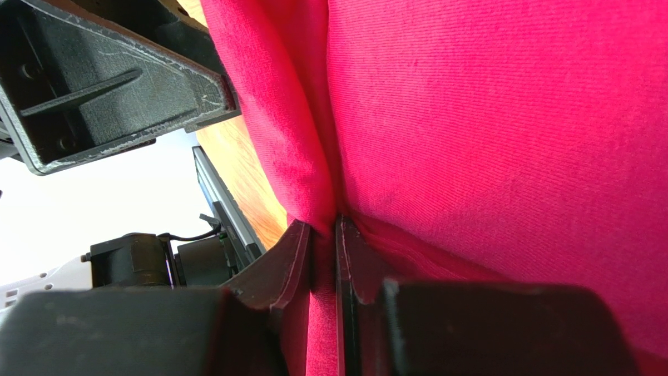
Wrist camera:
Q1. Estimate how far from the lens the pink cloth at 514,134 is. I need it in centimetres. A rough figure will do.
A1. 8 centimeters

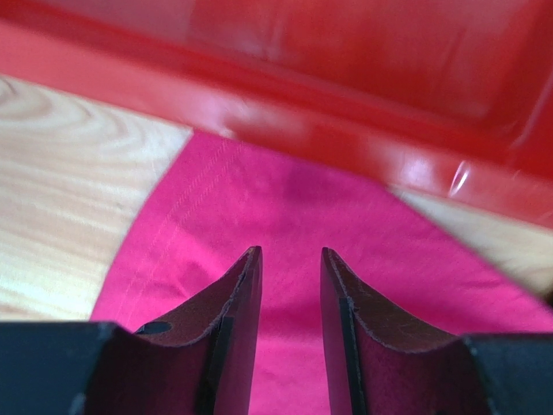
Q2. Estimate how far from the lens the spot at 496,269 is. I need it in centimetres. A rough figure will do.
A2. 19 centimeters

